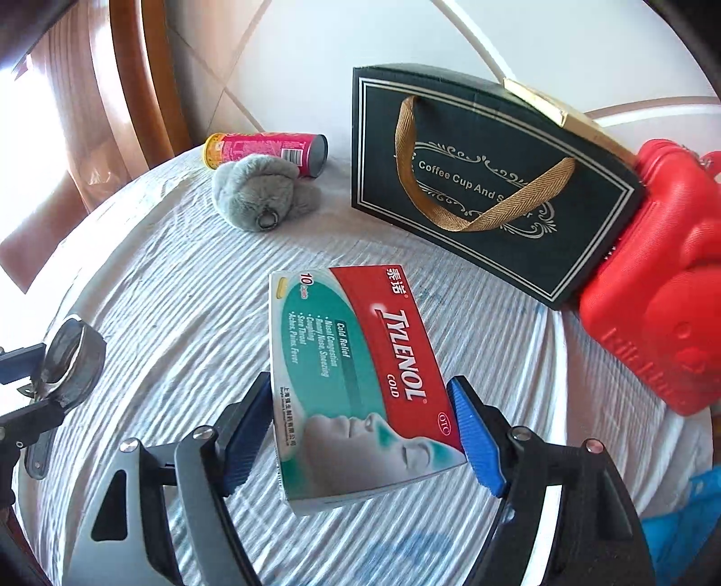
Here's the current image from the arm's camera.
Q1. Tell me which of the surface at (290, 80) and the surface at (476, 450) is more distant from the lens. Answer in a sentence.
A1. I think the surface at (290, 80).

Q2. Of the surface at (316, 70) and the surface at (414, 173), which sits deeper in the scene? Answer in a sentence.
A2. The surface at (316, 70) is the more distant one.

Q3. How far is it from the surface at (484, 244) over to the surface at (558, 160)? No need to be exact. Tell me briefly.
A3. About 5 in.

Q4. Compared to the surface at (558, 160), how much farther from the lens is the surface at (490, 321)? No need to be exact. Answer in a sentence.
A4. Depth difference is 4 in.

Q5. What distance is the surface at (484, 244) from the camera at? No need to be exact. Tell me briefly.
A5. Estimated at 10 in.

